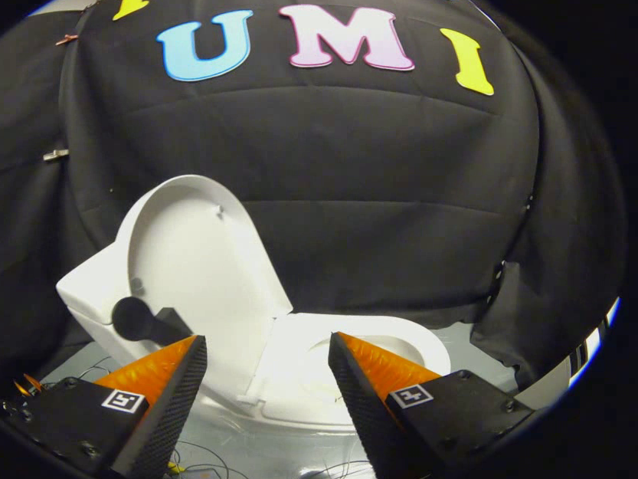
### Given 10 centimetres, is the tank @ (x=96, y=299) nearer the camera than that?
no

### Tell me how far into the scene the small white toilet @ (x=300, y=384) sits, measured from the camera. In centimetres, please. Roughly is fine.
39 centimetres

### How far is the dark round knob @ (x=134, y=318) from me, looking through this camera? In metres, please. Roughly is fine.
0.16 metres

